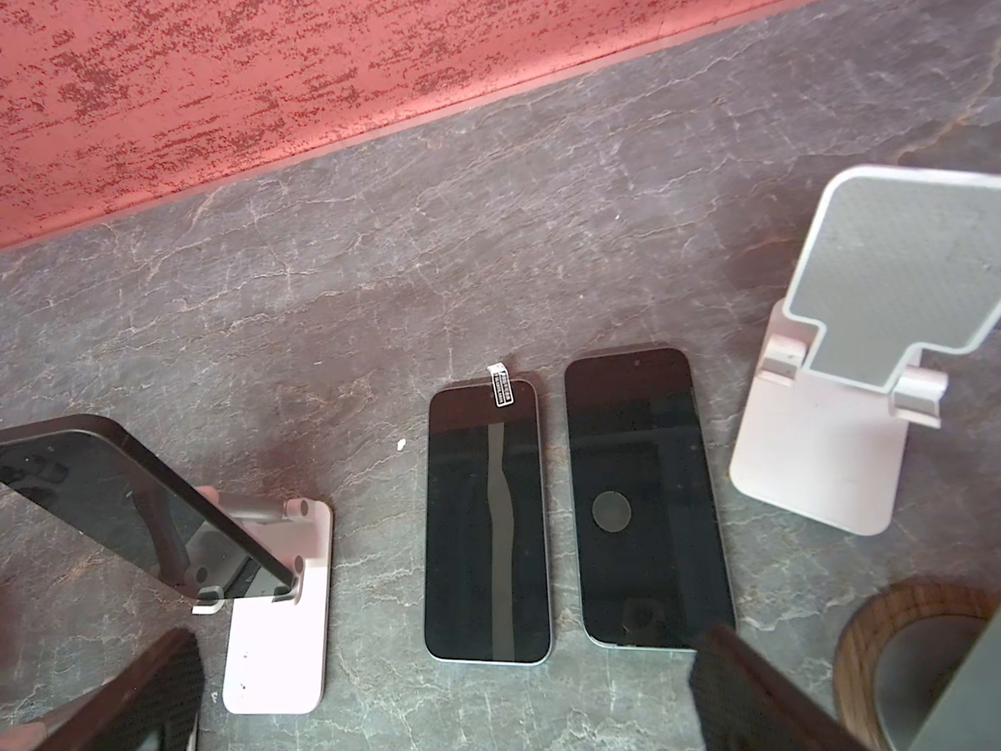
Now determine: the white stand located at x=923, y=283 or the plain phone located at x=649, y=503, which is farther from the camera?
Options: the plain phone | the white stand
the plain phone

Is the tagged phone located at x=488, y=526's width bigger than 3 centimeters?
Options: Yes | No
Yes

Checking: how far is the tagged phone located at x=488, y=526 from the plain phone located at x=649, y=503?
Options: 14.9 centimeters | 8.7 centimeters
8.7 centimeters

